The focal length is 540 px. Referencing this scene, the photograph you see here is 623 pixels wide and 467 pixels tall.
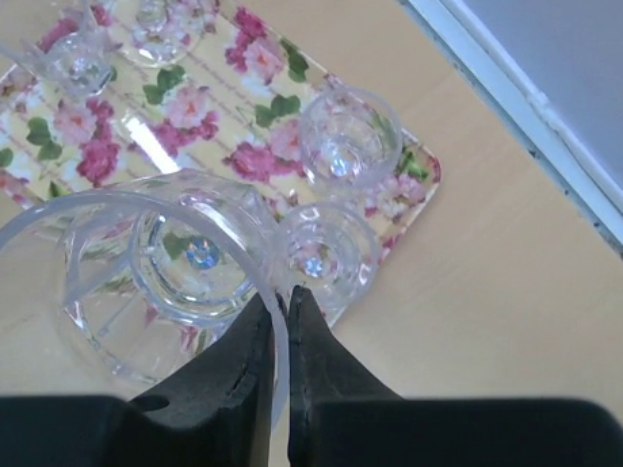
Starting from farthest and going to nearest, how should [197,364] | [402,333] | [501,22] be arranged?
[501,22] → [402,333] → [197,364]

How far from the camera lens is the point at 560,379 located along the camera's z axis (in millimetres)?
381

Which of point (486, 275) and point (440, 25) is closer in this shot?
point (486, 275)

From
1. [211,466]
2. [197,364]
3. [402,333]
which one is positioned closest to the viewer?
[211,466]

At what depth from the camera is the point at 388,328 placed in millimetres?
380

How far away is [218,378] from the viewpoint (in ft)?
0.278

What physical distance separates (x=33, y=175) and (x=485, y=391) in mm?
358

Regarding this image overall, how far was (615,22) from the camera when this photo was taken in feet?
1.063

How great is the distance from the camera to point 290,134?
0.396 metres

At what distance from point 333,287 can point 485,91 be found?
0.201m

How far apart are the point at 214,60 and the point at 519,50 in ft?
0.767

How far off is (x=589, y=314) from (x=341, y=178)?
0.675 feet

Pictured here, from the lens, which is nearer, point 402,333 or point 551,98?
point 402,333

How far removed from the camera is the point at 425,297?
0.386m

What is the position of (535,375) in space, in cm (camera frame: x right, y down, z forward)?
(15.9, 10.1, 38.0)

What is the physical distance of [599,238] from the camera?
1.310ft

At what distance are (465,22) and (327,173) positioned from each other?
176 mm

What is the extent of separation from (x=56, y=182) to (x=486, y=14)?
350mm

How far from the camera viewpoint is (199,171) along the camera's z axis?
1.269 feet

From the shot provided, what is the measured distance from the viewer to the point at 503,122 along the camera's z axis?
42.4 centimetres

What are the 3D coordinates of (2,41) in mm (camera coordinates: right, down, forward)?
(-236, -147, 400)

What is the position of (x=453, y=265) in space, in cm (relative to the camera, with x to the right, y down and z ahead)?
(10.2, 2.4, 39.0)
